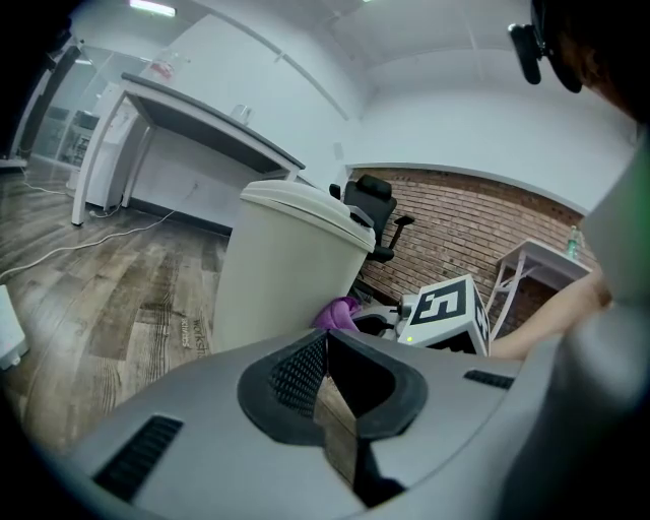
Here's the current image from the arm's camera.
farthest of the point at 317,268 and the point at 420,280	the point at 420,280
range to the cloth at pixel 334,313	20 cm
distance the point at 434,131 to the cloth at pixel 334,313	204 cm
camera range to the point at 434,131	117 cm
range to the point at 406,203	142 cm
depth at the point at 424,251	123 cm
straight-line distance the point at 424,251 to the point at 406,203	53 cm
